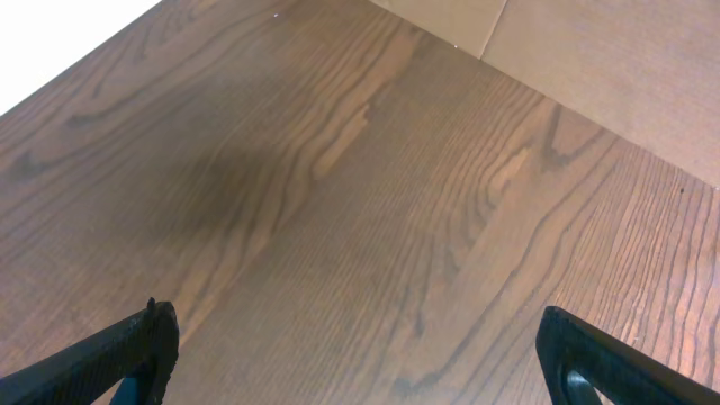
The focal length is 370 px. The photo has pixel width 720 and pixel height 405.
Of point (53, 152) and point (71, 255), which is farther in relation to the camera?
point (53, 152)

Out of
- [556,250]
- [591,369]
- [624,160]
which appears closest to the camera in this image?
[591,369]

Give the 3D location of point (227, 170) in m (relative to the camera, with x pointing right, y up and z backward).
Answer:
(-0.148, 0.035, -0.419)

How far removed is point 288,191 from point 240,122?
4.48 inches

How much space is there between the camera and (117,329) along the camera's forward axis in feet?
0.245

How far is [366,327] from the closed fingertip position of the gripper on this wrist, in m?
0.276

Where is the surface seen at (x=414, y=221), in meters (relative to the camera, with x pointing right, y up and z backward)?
(0.064, -0.022, -0.402)

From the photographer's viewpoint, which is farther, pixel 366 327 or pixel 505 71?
pixel 505 71

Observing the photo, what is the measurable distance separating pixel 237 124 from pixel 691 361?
0.544 m

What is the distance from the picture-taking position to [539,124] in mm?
460

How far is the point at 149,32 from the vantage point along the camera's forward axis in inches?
19.77

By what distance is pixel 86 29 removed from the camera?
481 millimetres

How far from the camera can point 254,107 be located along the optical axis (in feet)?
1.492

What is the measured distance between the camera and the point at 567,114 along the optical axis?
468 millimetres

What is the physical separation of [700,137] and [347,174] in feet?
1.300

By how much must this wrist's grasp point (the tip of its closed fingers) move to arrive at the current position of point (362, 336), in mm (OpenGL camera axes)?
(6, -97, -258)

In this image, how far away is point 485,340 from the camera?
14.02 inches

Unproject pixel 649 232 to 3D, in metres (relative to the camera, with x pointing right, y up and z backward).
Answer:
(0.331, -0.035, -0.408)

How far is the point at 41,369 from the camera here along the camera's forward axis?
6.0 cm

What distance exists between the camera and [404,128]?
17.70 inches

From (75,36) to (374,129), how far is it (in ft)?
1.350

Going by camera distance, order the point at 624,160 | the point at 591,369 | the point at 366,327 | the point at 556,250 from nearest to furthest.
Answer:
the point at 591,369
the point at 366,327
the point at 556,250
the point at 624,160

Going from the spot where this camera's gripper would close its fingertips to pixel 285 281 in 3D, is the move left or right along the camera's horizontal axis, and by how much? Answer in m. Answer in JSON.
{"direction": "left", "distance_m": 0.072}

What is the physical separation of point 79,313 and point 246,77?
323 millimetres

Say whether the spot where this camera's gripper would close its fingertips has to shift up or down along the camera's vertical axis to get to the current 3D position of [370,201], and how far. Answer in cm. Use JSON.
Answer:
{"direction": "up", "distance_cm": 3.4}

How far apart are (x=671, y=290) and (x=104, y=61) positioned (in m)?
0.731

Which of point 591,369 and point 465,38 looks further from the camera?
point 465,38
